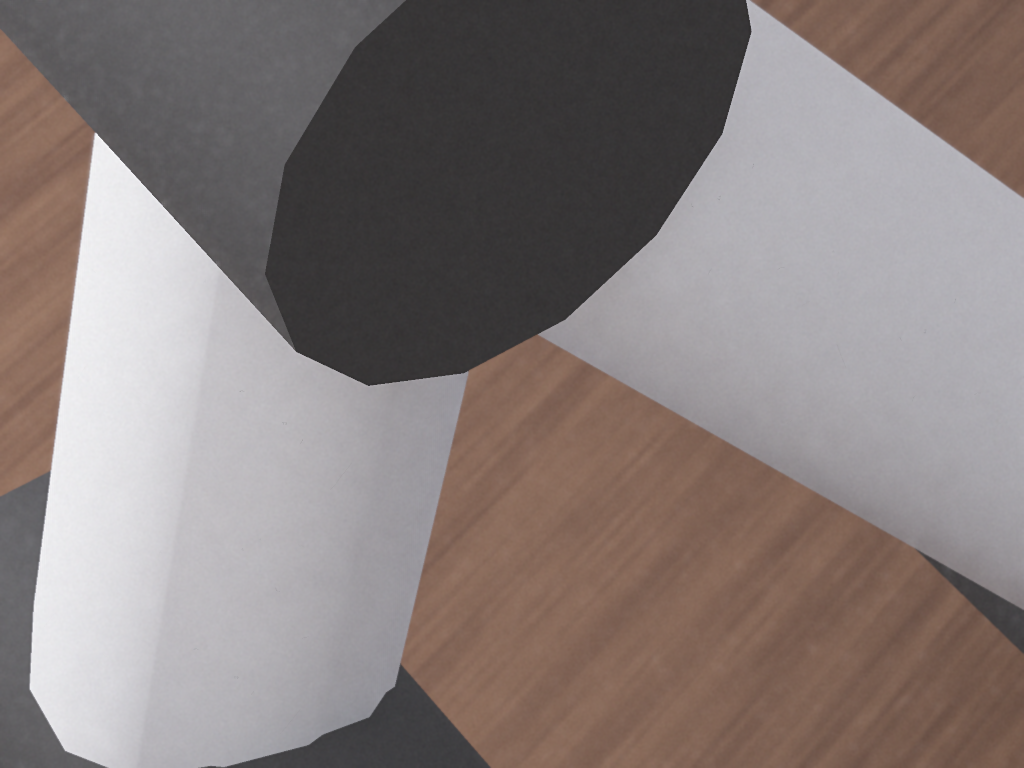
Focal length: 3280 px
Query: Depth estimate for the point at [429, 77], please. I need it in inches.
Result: 21
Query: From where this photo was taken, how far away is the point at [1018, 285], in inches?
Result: 27
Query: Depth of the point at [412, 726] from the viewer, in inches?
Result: 27
